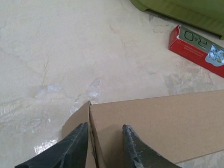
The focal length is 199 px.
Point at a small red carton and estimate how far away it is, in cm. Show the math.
Position in the image: (204, 54)
Opposite edges: (199, 65), (212, 42)
Size in pixels = √((212 - 199)² + (65 - 42)²) = 26 px
Actual size ≈ 6.0 cm
Depth = focal length × actual size / size in pixels = 199 × 6.0 / 26 = 45.9 cm
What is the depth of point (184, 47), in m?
0.453
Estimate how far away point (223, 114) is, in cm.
20.4
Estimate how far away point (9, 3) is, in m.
0.376
